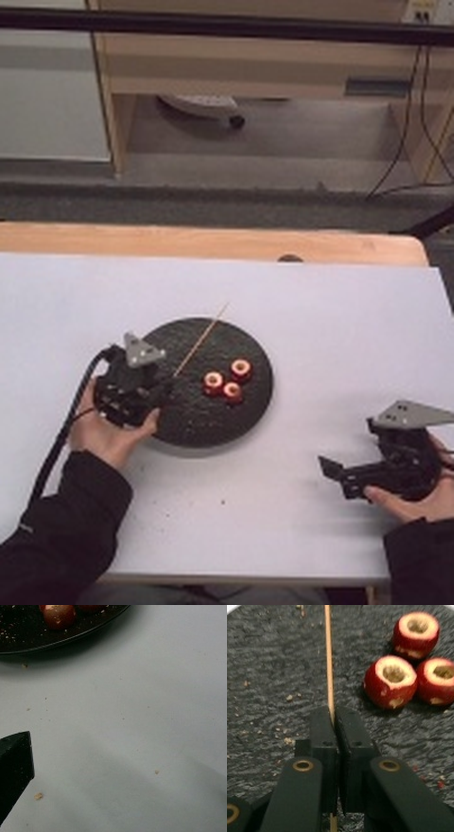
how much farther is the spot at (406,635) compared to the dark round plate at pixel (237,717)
0.030 meters
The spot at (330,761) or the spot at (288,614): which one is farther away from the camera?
the spot at (288,614)
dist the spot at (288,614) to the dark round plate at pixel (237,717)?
0.091 meters
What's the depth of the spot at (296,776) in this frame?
0.066 meters
